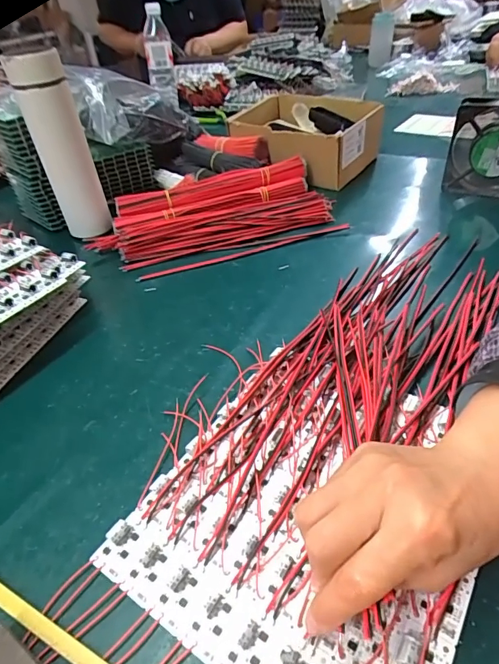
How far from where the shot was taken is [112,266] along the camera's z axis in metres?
0.573

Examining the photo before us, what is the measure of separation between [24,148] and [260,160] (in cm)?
34.6

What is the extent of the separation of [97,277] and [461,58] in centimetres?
138.3

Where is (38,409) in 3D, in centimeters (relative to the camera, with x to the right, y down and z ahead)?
(-18.7, 6.9, 37.3)

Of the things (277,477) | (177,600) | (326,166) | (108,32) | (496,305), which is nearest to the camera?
(177,600)

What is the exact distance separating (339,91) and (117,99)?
0.818 meters

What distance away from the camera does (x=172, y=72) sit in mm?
1137

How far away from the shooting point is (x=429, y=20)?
4.747 feet

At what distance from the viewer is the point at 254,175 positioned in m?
0.653

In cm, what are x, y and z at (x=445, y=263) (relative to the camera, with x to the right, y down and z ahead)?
(23.0, -8.0, 50.3)

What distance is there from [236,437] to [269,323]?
15.3 centimetres

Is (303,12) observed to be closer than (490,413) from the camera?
No

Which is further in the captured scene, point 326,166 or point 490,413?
point 326,166

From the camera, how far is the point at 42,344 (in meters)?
0.450

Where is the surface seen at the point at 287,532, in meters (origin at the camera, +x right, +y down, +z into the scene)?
(0.025, 0.131, 0.274)

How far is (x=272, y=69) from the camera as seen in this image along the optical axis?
1.179 m

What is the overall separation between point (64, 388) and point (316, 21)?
90.60 inches

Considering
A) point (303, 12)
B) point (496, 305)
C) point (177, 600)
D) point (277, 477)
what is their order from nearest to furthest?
point (177, 600), point (277, 477), point (496, 305), point (303, 12)

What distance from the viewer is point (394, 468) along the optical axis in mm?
212

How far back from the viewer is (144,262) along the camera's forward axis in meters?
0.562

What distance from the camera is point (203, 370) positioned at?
1.323ft

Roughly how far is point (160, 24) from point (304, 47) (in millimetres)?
1093

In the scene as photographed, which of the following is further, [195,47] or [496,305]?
[195,47]
